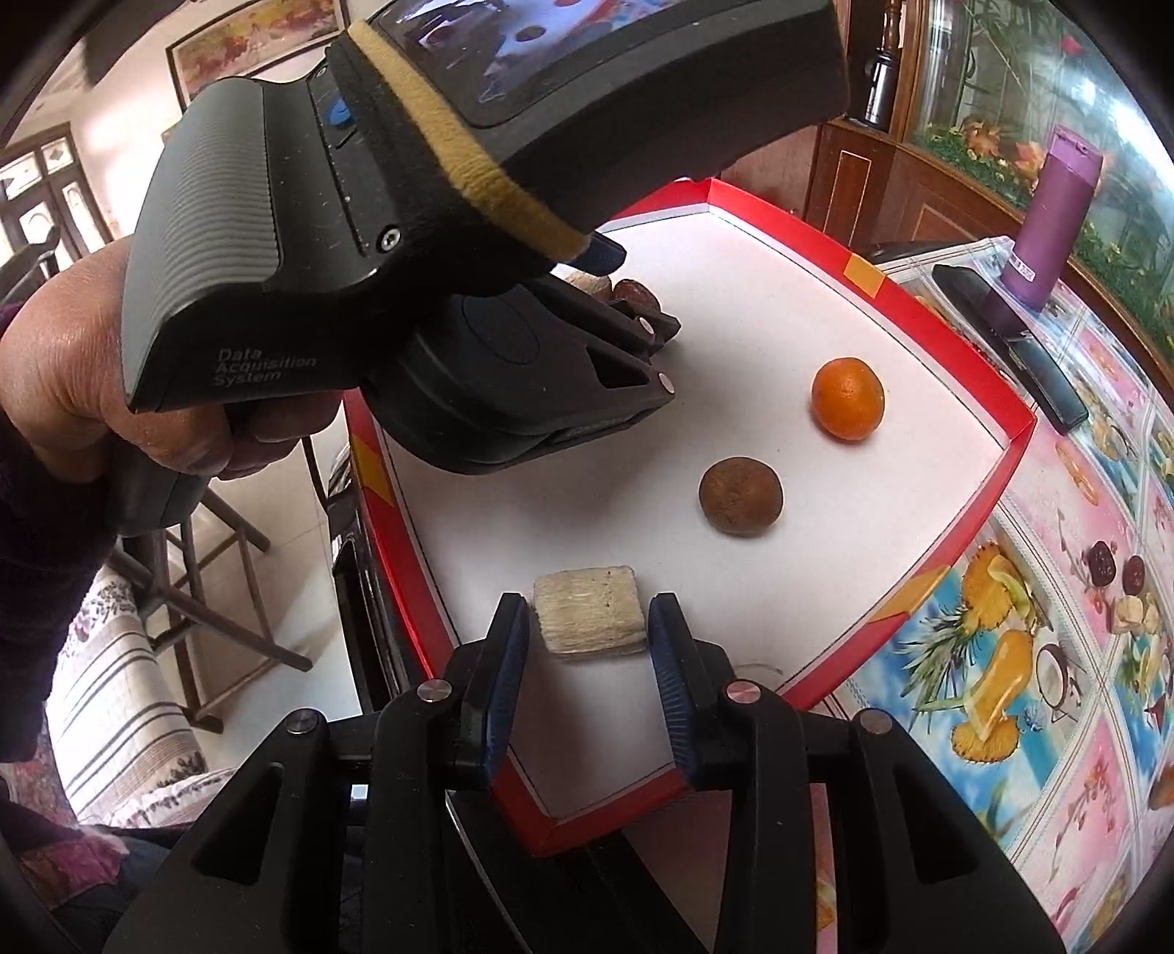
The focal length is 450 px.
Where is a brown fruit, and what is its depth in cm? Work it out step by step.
Position in the image: (739, 497)
Endpoints: (740, 456), (740, 537)
Size in pixels = 537 − 456 = 81 px
Physical size ≈ 2.4 cm
Depth = focal length × physical size ÷ size in pixels = 450 × 2.4 ÷ 81 = 13.3 cm
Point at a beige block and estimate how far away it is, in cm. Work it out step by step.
Position in the image: (591, 613)
Endpoints: (538, 620), (643, 607)
Size in pixels = √((643 − 538)² + (620 − 607)²) = 106 px
Physical size ≈ 2.7 cm
Depth = focal length × physical size ÷ size in pixels = 450 × 2.7 ÷ 106 = 11.5 cm
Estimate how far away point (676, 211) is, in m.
0.262
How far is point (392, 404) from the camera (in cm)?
6.4
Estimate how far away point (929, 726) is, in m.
0.107
